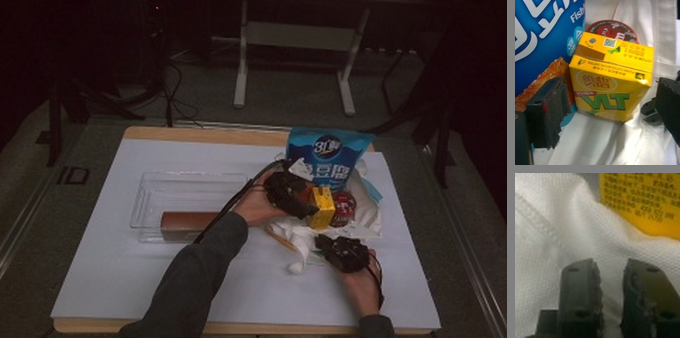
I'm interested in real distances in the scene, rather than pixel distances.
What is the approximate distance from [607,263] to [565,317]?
0.125 feet

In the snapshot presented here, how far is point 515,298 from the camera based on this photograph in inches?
3.99

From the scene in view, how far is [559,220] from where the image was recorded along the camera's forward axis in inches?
4.17

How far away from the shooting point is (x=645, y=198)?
0.104 metres

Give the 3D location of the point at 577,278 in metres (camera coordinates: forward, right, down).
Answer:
(0.082, -0.005, 0.005)

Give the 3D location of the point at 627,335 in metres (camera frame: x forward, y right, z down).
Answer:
(0.084, 0.007, 0.019)

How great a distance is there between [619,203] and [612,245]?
0.013 metres

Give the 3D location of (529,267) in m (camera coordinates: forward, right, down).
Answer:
(0.103, -0.020, 0.003)

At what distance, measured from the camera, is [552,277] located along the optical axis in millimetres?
104

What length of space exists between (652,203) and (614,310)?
32 millimetres

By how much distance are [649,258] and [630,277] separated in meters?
0.018

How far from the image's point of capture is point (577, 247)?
0.352ft

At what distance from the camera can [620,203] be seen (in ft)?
0.356

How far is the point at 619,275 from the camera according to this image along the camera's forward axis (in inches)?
3.92

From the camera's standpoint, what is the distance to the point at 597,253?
107 mm

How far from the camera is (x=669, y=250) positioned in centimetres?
10.4
